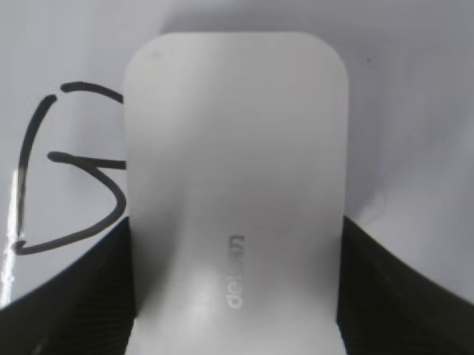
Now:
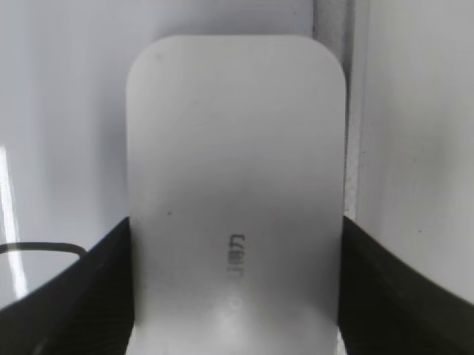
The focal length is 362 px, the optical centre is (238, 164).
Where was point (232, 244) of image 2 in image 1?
moved
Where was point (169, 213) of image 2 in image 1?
moved
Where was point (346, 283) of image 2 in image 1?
on the gripper
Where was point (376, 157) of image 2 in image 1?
out of view
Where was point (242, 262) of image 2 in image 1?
moved
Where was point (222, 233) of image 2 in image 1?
moved
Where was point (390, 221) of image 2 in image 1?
out of view
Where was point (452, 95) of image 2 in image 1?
out of view
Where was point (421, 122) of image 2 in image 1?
out of view
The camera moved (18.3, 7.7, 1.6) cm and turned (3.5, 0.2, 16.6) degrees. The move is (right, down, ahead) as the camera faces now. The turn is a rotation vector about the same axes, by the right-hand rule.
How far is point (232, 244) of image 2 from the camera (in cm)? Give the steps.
Same point in image 1: it moved, so can't triangulate
Depth: about 10.2 cm
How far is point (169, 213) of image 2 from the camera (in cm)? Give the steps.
Same point in image 1: it moved, so can't triangulate
Depth: about 10.2 cm
